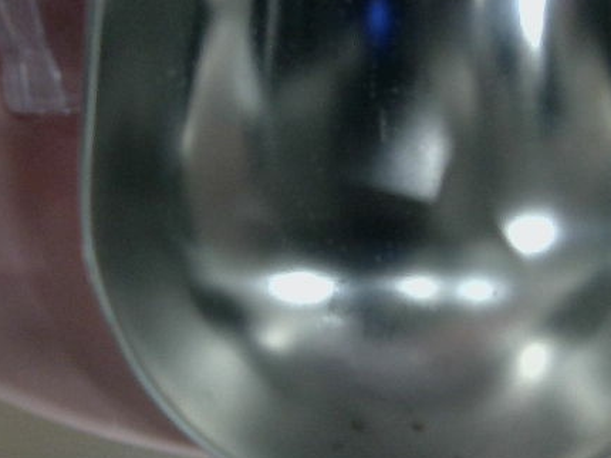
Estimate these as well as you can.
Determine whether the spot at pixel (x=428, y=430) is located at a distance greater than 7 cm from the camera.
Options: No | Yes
Yes

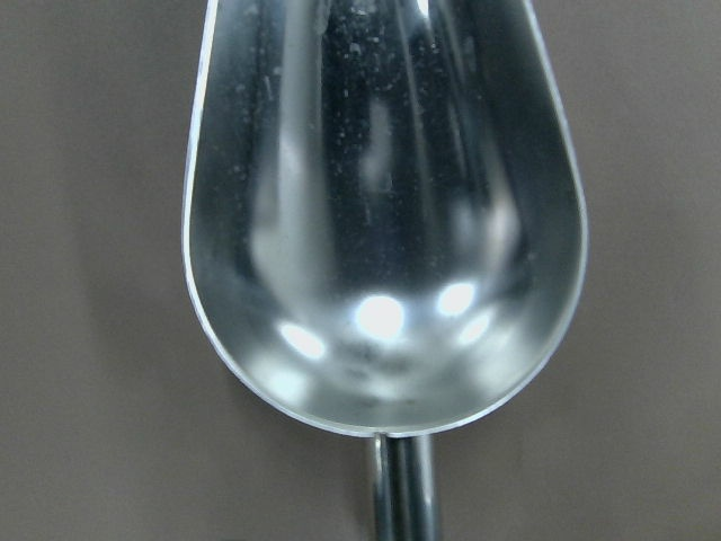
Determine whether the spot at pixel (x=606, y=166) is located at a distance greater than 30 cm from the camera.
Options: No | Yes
No

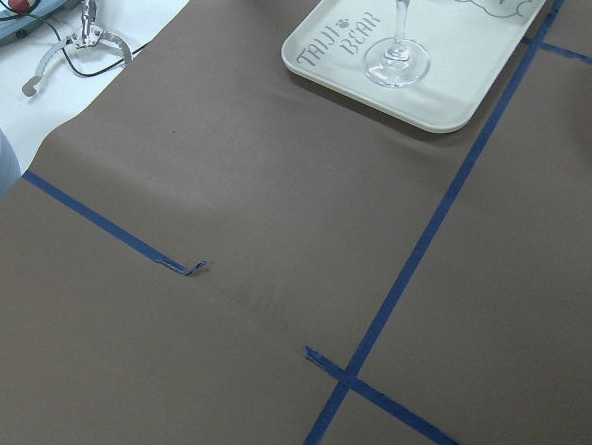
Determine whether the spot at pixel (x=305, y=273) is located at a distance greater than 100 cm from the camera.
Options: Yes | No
No

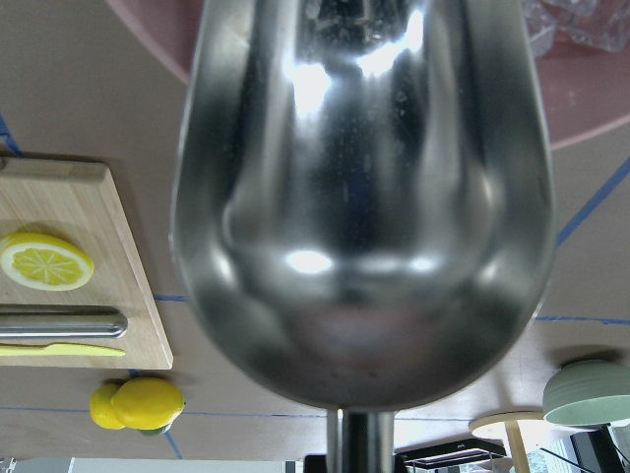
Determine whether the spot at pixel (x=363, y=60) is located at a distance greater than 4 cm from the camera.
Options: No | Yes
Yes

